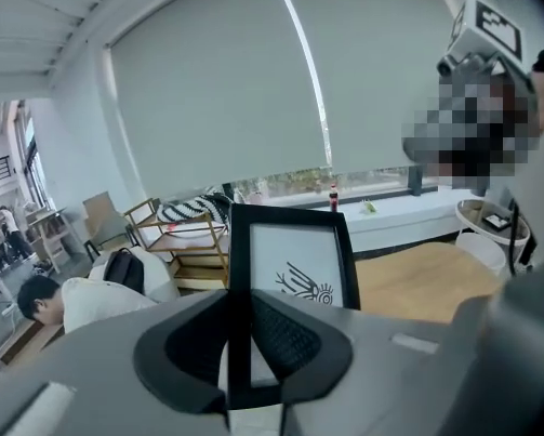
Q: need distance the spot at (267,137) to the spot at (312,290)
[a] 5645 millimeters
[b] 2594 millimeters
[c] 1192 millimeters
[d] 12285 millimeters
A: [c] 1192 millimeters
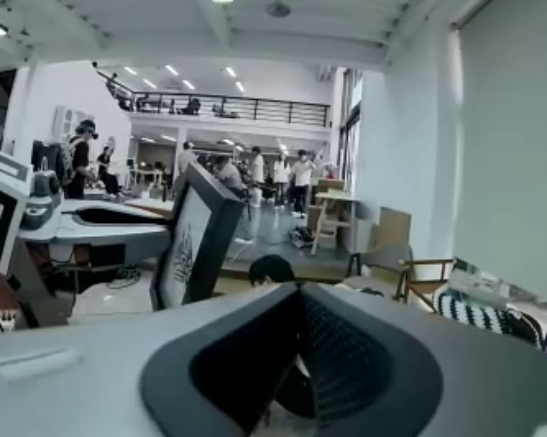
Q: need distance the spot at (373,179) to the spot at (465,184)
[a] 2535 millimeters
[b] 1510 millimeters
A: [b] 1510 millimeters
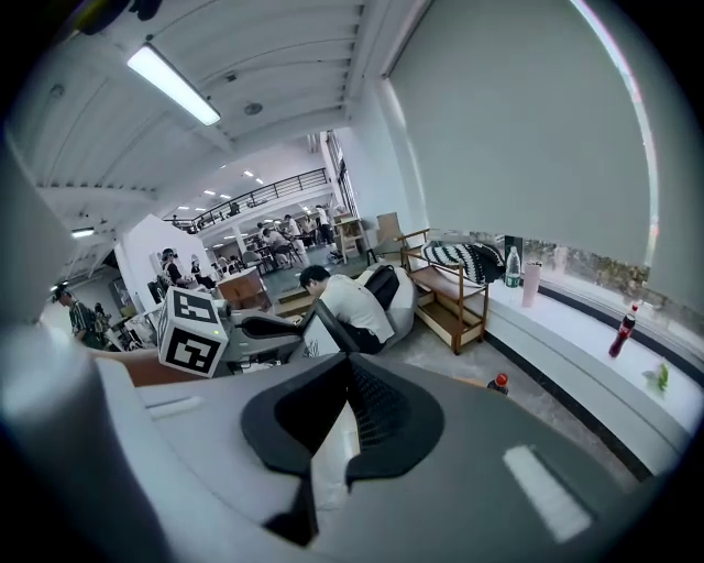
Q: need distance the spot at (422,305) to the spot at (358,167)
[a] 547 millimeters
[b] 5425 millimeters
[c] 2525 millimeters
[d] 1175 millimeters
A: [c] 2525 millimeters
